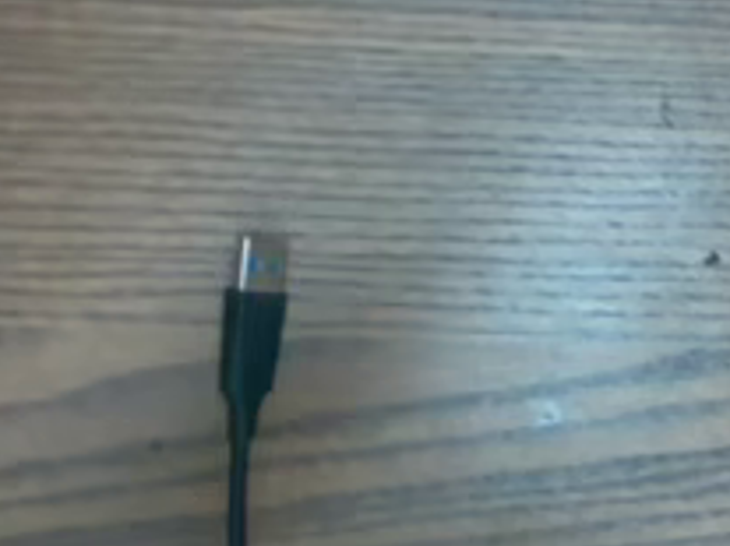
Distance, the loose plug at pixel (252, 304) to the spot at pixel (58, 93), in inches? A rough figure will do. 3
Can you estimate how far the spot at pixel (326, 540) is from the spot at pixel (400, 459), in inches? A rough figure will do. 1
Need depth of the loose plug at pixel (252, 304) from the camera. In inches, please. A rough figure will do. 11
quick q: the spot at pixel (326, 540) under 20 inches from the cam? yes
the depth at the spot at pixel (417, 54), in inches? A rough figure will do. 12
What's the camera depth reading for the spot at pixel (400, 459), in inches? A rough figure will do. 11
How far is the spot at pixel (460, 308) to the spot at pixel (128, 156), in inches? A rough figure will do. 4
